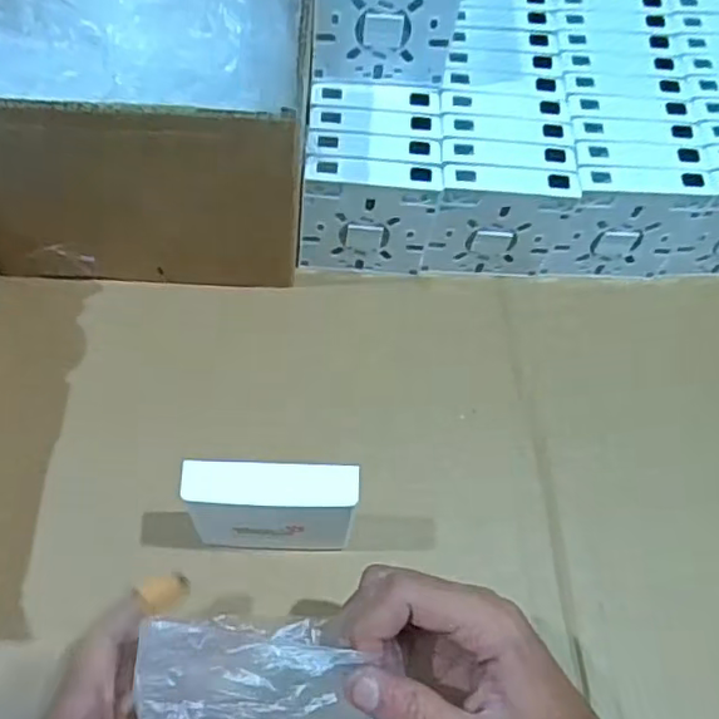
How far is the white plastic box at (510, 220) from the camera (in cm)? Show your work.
Edge pixels: (431, 219), (580, 218)
Real size ≈ 10.0 cm
Size in pixels = sqrt((580 - 431)^2 + (219 - 218)^2) = 149 px
Focal length ≈ 700 px
Distance = focal length * real size / size in pixels = 700 * 10.0 / 149 = 47.0 cm
